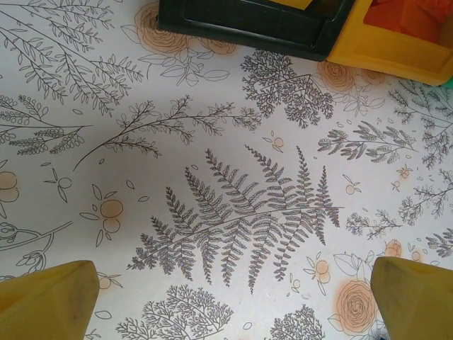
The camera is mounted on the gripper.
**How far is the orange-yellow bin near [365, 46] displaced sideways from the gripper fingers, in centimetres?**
9.7 right

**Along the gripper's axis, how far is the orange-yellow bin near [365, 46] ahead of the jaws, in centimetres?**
14.8

